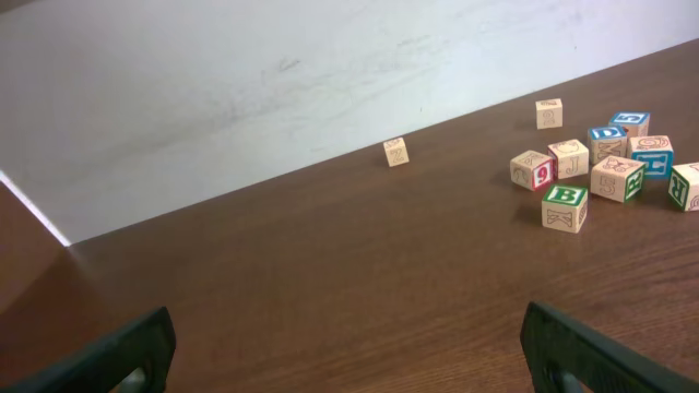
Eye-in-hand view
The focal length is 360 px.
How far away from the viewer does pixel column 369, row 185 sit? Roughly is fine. 0.51 m.
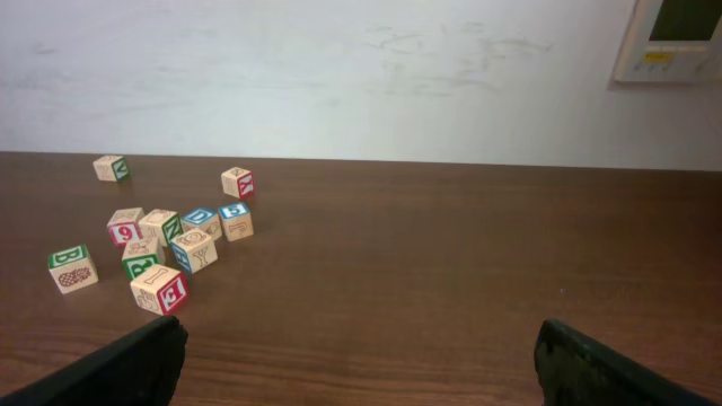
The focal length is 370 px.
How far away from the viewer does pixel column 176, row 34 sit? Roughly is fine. 0.56 m.
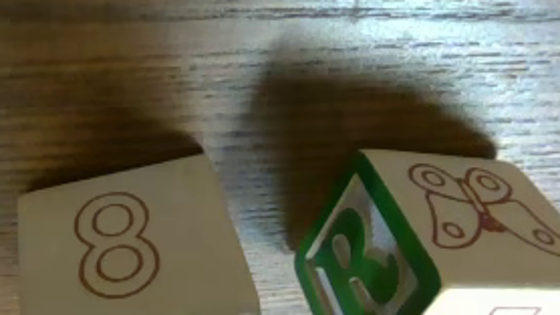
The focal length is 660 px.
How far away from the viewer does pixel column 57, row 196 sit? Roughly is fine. 0.09 m.
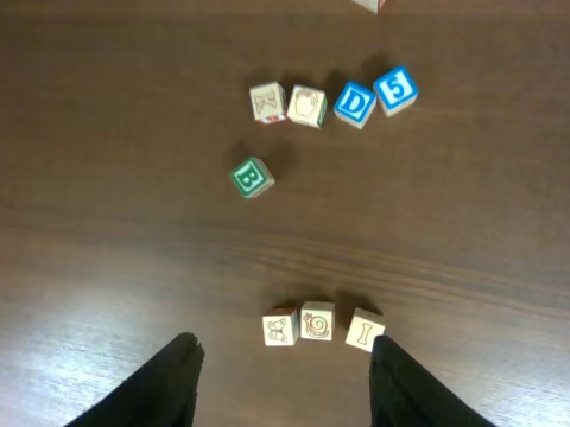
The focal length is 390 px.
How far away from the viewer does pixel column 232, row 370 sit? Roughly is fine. 0.43 m.
